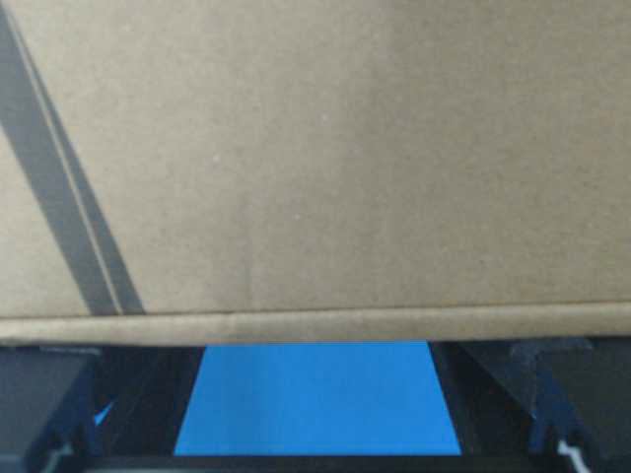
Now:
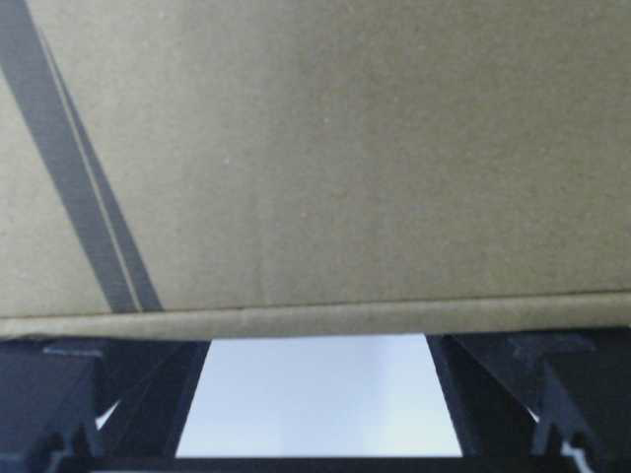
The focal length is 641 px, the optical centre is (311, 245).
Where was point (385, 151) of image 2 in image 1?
moved
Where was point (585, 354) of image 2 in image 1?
on the gripper
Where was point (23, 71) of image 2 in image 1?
out of view
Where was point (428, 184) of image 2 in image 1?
moved
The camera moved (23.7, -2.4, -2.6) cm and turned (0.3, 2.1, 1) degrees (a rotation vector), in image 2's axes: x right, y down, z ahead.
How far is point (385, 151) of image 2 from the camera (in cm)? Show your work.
In image 1: it moved, so can't triangulate
Estimated depth ≈ 8.2 cm
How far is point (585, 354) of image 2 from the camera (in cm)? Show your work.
In image 1: it moves with the camera, so can't triangulate
Estimated depth ≈ 8.8 cm
